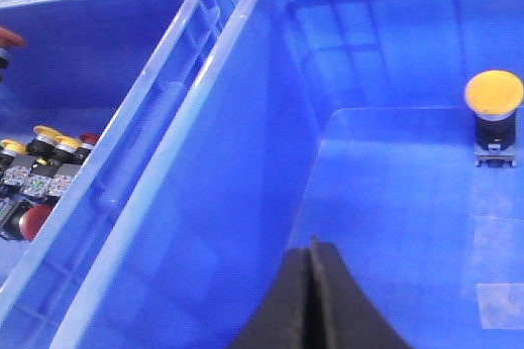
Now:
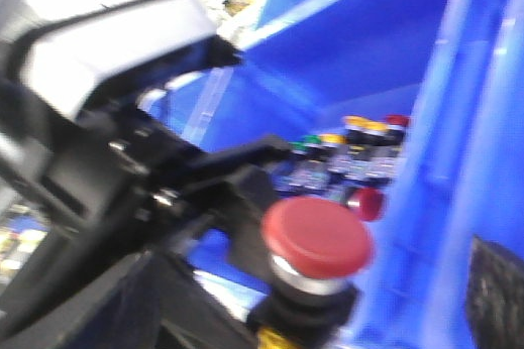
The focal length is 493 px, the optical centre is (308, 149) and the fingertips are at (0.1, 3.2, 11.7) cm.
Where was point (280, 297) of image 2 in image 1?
out of view
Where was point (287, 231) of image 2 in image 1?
out of view
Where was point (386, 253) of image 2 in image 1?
[29, 273]
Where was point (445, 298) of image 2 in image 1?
[81, 320]
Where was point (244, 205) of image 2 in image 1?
out of view
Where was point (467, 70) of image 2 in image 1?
[161, 105]
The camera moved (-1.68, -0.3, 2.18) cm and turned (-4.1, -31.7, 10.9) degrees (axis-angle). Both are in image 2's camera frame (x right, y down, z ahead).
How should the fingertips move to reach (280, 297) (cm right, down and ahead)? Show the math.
Match in image 1: out of view, so can't triangulate
Depth: about 16.8 cm
Right of the camera = (x - centre x) * depth / focal length = (280 - 308) * 16.8 / 493 = -1.0 cm
Down from the camera = (y - centre y) * depth / focal length = (297 - 149) * 16.8 / 493 = 5.0 cm
From the fingertips = (right, down, depth) - fingertips = (-1.0, 5.0, 16.8) - (0.1, 3.2, 11.7) = (-1.1, 1.8, 5.1) cm
Would closing now pinch that exact spot? no
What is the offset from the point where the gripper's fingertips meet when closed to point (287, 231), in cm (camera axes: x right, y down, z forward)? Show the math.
Match in image 1: out of view, so can't triangulate
Depth: about 15.8 cm
Right of the camera = (x - centre x) * depth / focal length = (287 - 308) * 15.8 / 493 = -0.7 cm
Down from the camera = (y - centre y) * depth / focal length = (231 - 149) * 15.8 / 493 = 2.6 cm
From the fingertips = (right, down, depth) - fingertips = (-0.7, 2.6, 15.8) - (0.1, 3.2, 11.7) = (-0.8, -0.6, 4.1) cm
Would closing now pinch that exact spot? no
